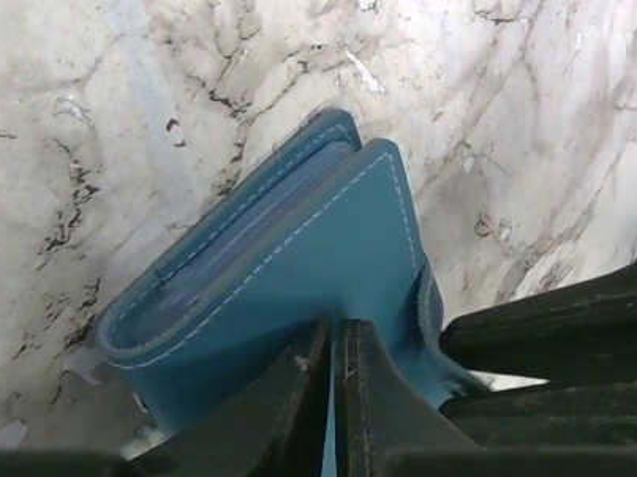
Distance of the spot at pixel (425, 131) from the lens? Looking through the camera, the spot at pixel (425, 131) is about 19.3 centimeters away.
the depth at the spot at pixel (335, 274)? The spot at pixel (335, 274) appears at a camera distance of 14.9 centimeters.
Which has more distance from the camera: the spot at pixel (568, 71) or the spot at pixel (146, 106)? Comparing the spot at pixel (146, 106) with the spot at pixel (568, 71), the object at greater depth is the spot at pixel (568, 71).
